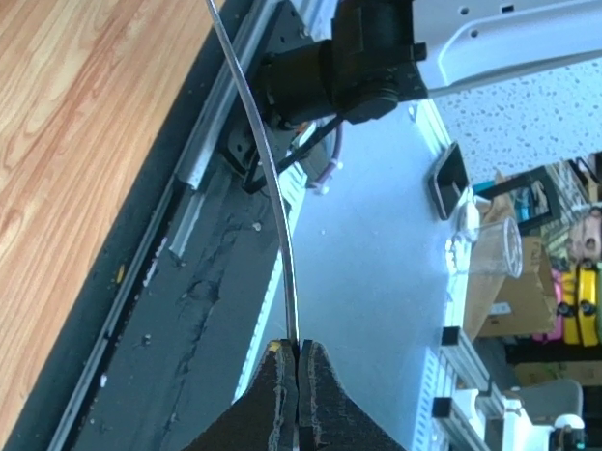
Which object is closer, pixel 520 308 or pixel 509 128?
pixel 509 128

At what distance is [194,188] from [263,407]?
0.382 meters

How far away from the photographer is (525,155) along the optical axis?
8.983 ft

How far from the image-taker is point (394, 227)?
0.785 m

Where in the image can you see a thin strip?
(262, 143)

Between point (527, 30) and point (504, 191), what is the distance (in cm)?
114.6

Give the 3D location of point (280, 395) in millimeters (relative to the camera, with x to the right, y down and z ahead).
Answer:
(-3, 29, 106)

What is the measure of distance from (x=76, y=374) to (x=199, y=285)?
11.7cm

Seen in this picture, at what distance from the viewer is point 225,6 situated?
54.4 centimetres

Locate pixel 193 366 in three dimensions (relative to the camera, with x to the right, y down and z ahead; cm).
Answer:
(-7.5, 10.0, 43.5)

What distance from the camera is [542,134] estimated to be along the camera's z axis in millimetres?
2664

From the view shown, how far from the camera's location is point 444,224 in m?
0.948

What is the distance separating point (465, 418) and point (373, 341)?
9.97 inches

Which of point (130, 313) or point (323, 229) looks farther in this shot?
point (323, 229)

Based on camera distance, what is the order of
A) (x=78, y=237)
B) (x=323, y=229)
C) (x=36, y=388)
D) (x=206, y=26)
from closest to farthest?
(x=36, y=388) → (x=78, y=237) → (x=206, y=26) → (x=323, y=229)

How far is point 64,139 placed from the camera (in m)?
0.377

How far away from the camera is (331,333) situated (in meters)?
0.614

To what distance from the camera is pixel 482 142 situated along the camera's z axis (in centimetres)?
274.1
